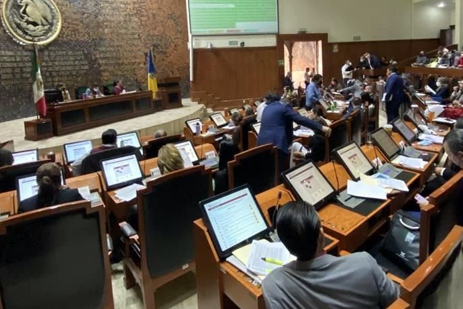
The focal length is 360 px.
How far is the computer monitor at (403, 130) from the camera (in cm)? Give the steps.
Opposite edges: (394, 120), (413, 142)
Physical span ≈ 34.6 cm
Span in pixels = sqrt((413 - 394)^2 + (142 - 120)^2) = 29 px
Distance = focal length * physical span / span in pixels = 360 * 34.6 / 29 = 429.5 cm
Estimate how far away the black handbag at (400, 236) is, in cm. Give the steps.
Opposite edges: (402, 210), (400, 266)
Physical span ≈ 33.9 cm
Span in pixels = sqrt((402 - 400)^2 + (266 - 210)^2) = 56 px
Distance = focal length * physical span / span in pixels = 360 * 33.9 / 56 = 217.9 cm
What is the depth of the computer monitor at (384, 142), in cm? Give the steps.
Opposite edges: (374, 131), (396, 156)
Physical span ≈ 33.8 cm
Span in pixels = sqrt((396 - 374)^2 + (156 - 131)^2) = 33 px
Distance = focal length * physical span / span in pixels = 360 * 33.8 / 33 = 368.7 cm
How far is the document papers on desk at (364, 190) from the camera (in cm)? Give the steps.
Opposite edges: (346, 188), (387, 193)
Physical span ≈ 29.5 cm
Span in pixels = sqrt((387 - 346)^2 + (193 - 188)^2) = 41 px
Distance = focal length * physical span / span in pixels = 360 * 29.5 / 41 = 259.0 cm
